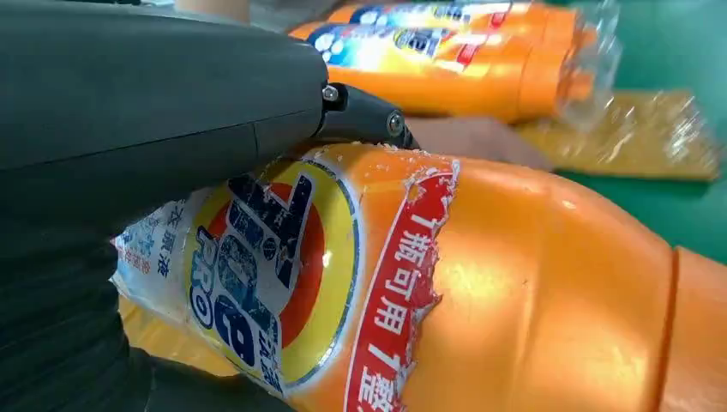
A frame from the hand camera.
1. Pixel column 671, row 191 or pixel column 709, row 135, which one's closer?
Pixel column 671, row 191
2. Pixel column 700, row 209 or pixel column 689, row 152, which one's closer?
Pixel column 700, row 209
3. Give me the depth of pixel column 599, row 147.
Approx. 30 centimeters
4. From where this photo was taken, how far away is pixel column 621, row 135?
Approx. 30 centimeters
5. What's the depth to pixel column 689, row 142?
Approx. 29 centimeters
